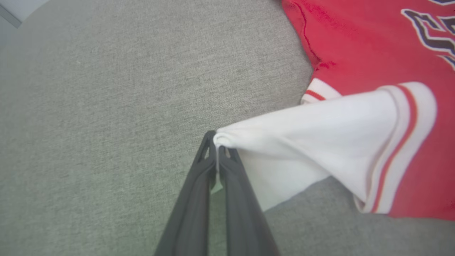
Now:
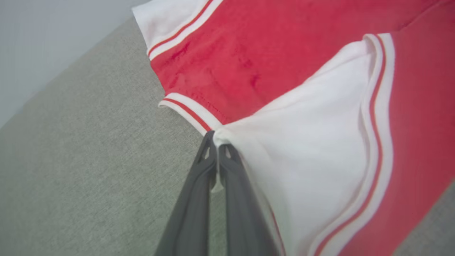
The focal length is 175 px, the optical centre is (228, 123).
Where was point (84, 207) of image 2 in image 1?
[132, 33]
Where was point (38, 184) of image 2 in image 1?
[97, 16]
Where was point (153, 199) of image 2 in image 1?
[194, 38]
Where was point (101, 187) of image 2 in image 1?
[152, 23]
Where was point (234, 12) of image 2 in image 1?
out of view
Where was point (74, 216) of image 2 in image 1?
[121, 37]
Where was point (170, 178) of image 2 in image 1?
[214, 29]
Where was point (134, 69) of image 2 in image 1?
out of view
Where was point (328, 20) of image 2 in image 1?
out of view
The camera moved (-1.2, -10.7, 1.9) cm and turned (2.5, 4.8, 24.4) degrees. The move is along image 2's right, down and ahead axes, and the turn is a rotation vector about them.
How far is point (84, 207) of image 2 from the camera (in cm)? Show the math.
Match in image 1: (132, 33)
Lens distortion: too large to triangulate
Depth by eye ≈ 14.7 cm
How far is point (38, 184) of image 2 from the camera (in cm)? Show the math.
Match in image 1: (97, 16)
Lens distortion: too large to triangulate
Depth by eye ≈ 17.4 cm
